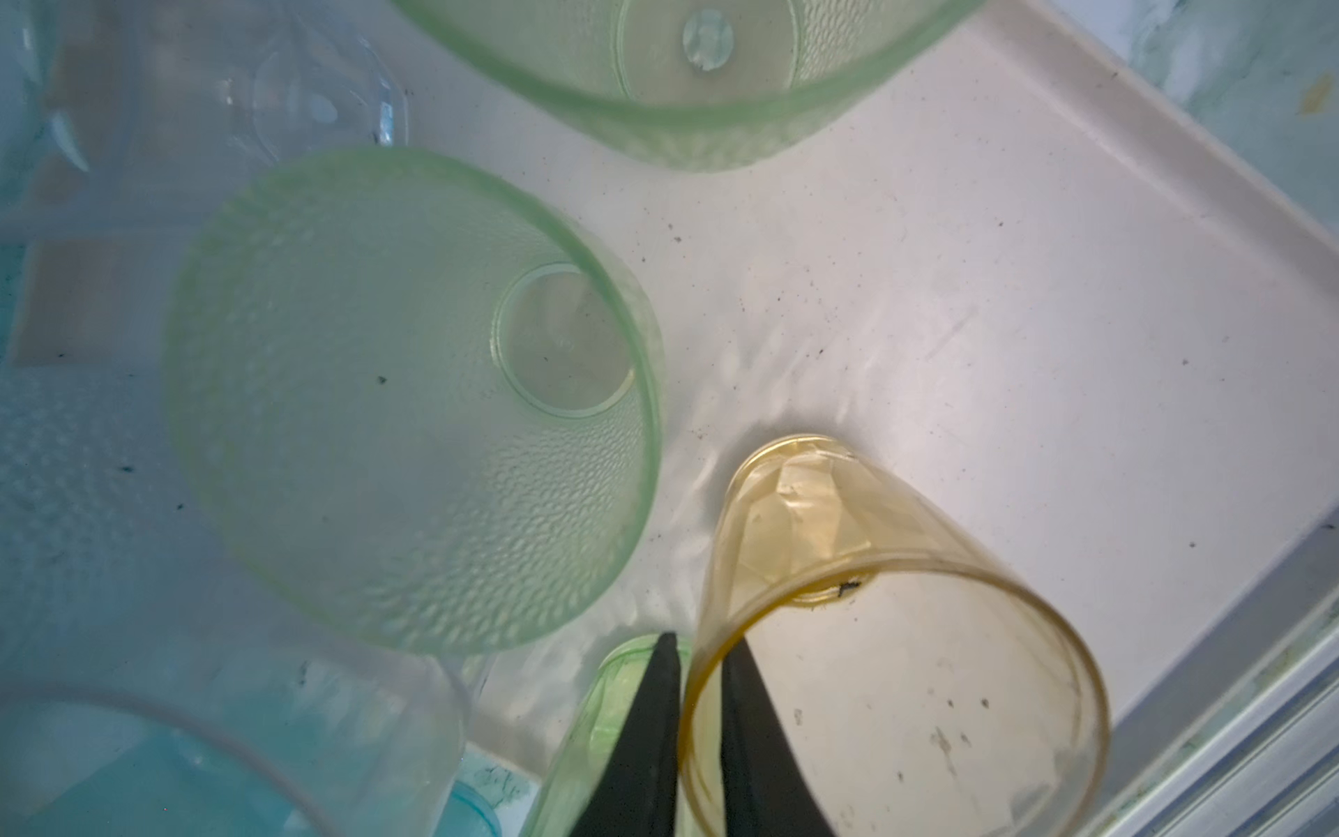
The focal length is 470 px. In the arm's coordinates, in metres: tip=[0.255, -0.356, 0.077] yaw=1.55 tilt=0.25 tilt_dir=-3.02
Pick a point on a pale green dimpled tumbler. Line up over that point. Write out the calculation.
Pale green dimpled tumbler: pixel (694, 82)
Where the gripper would land: (700, 505)
Offset right in the picture ≈ -0.002 m
Offset up in the picture ≈ 0.117 m
Picture right, in the arm's axes = (cos(yaw), sin(yaw)) = (cos(1.55), sin(1.55)) = (0.021, 1.000)
Picture up, in the arm's axes = (-sin(yaw), cos(yaw)) = (-1.000, 0.021)
Move = offset right × picture right + offset up × picture up = -0.002 × (0.021, 1.000) + 0.117 × (-1.000, 0.021) = (-0.117, 0.000) m
New position = tip + move = (0.255, -0.356) + (-0.117, 0.000) = (0.138, -0.356) m
Distance to move = √((-0.117)² + 0.000²) = 0.117 m
Lined up to begin with (within 0.02 m)? 0.117 ≥ 0.02, so no
